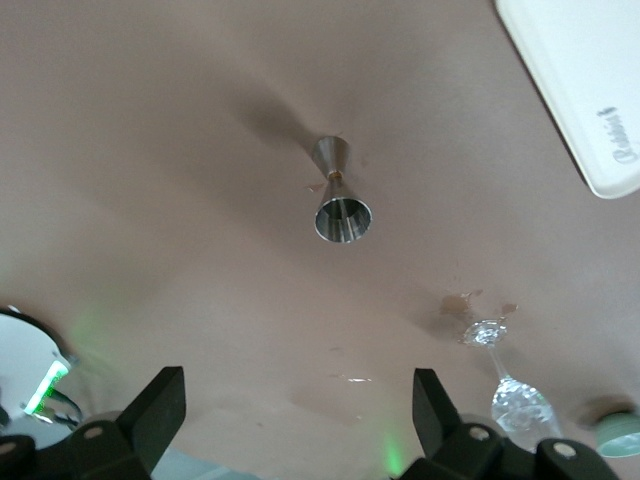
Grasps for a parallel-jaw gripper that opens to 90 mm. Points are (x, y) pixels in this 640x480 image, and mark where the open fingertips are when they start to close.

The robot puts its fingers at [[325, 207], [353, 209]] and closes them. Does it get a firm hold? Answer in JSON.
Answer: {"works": false, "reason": "too_narrow"}

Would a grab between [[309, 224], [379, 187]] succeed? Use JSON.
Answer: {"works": true}

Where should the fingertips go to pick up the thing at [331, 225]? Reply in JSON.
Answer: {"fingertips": [[302, 210], [379, 197]]}

